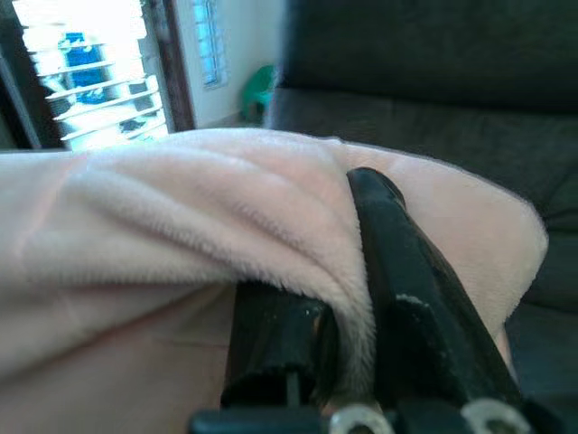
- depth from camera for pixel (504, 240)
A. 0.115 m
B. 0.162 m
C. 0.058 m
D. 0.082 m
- D
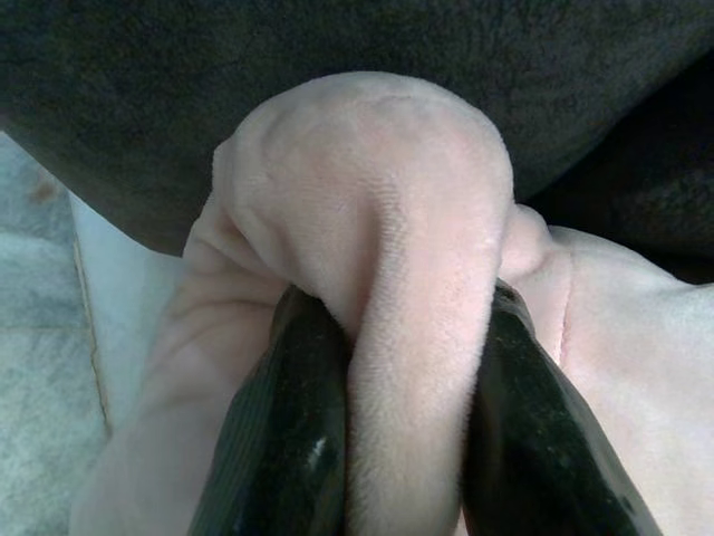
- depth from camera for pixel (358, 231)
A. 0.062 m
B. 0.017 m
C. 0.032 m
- A
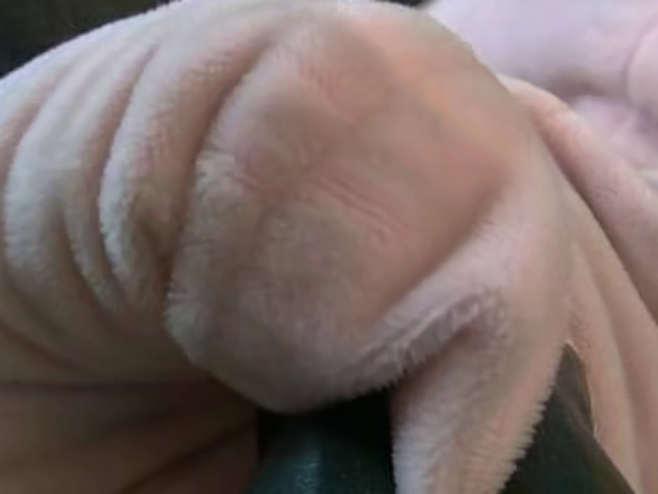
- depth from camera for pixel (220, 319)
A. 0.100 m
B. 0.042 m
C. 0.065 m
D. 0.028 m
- C
